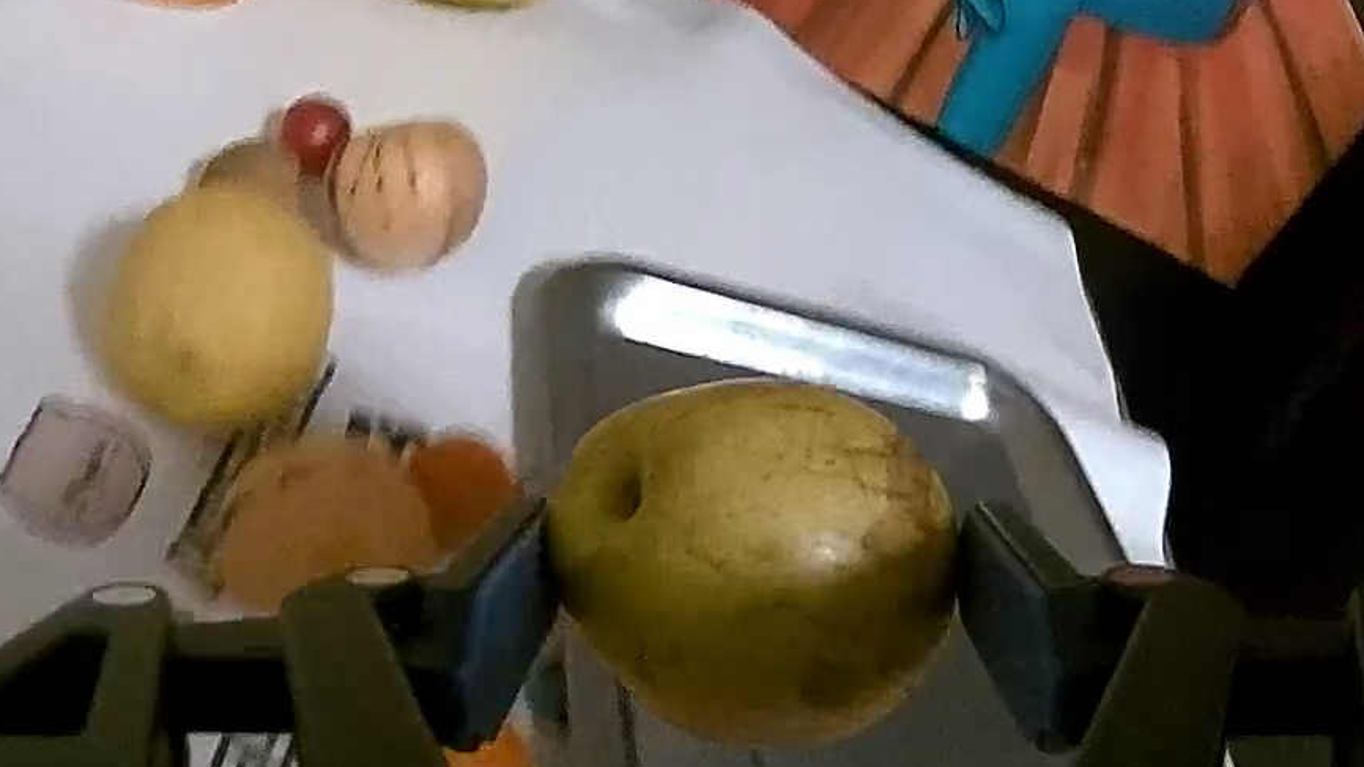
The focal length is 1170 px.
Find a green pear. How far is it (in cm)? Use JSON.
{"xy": [752, 545], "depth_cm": 12.5}
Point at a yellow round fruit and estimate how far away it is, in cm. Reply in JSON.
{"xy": [218, 296], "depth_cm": 23.2}
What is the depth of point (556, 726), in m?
0.244
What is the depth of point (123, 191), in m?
0.304
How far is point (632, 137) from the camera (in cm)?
49.1
